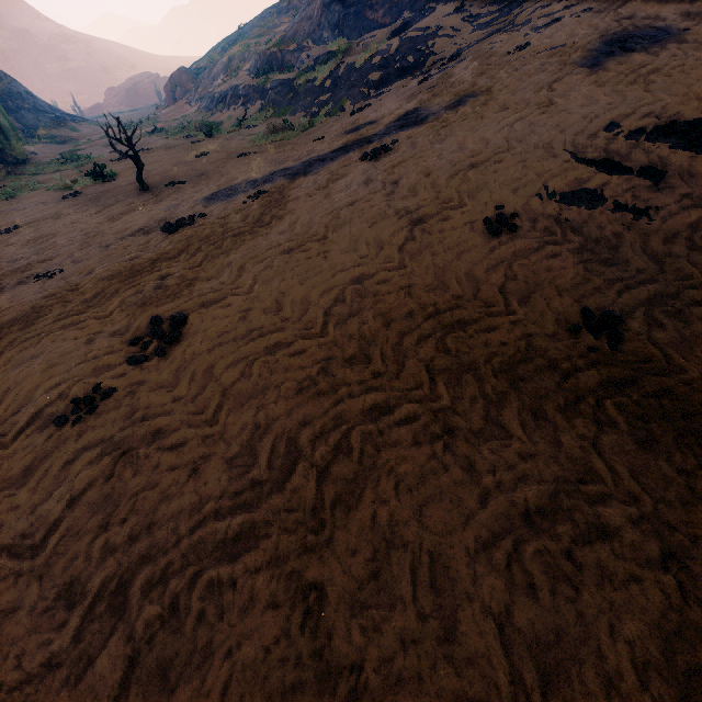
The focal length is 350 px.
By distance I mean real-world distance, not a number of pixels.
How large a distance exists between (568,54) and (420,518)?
29.4 ft

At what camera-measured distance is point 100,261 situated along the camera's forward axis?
6414mm

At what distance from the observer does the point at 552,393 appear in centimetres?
290

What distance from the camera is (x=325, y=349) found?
3.64 meters

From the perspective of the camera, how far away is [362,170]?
661 centimetres

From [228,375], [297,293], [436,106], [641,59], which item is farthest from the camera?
[436,106]

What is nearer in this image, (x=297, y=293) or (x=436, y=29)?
(x=297, y=293)

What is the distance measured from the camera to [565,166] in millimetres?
4824

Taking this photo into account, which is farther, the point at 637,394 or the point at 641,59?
the point at 641,59

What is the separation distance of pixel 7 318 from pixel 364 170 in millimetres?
6229

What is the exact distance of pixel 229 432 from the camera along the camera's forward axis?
3.04 meters

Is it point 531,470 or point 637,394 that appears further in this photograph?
point 637,394

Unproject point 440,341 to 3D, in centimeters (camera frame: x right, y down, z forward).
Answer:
(90, -9, 352)

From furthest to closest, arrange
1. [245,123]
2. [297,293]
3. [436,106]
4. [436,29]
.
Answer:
[245,123]
[436,29]
[436,106]
[297,293]

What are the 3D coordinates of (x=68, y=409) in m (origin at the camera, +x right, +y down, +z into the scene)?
(-2.87, 0.60, 3.56)

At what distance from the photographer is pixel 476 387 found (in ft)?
9.90

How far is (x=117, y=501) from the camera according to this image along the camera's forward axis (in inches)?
106

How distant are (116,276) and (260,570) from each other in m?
5.44

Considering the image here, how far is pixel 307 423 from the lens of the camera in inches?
119

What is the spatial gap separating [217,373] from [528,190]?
15.2 feet

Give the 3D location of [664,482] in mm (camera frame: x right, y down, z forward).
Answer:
(1997, 836, 2238)

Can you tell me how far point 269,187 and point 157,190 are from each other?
4717 mm

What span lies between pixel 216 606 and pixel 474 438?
2.02 meters
